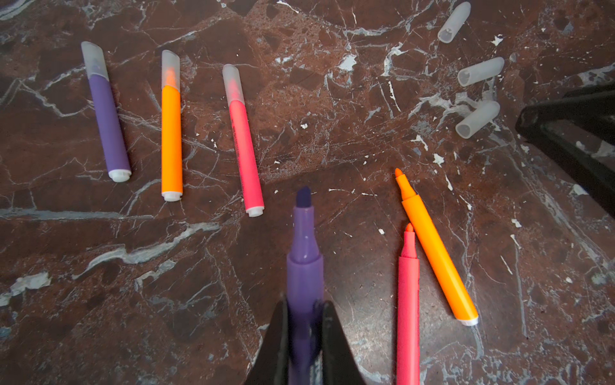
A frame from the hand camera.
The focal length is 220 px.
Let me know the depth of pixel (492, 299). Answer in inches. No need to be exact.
7 inches.
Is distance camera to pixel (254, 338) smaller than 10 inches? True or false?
True.
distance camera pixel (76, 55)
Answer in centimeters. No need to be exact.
22 centimeters.
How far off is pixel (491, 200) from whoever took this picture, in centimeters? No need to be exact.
19 centimeters.
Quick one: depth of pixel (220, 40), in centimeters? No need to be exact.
22 centimeters.
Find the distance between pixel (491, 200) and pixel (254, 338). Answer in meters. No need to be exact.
0.23 meters.
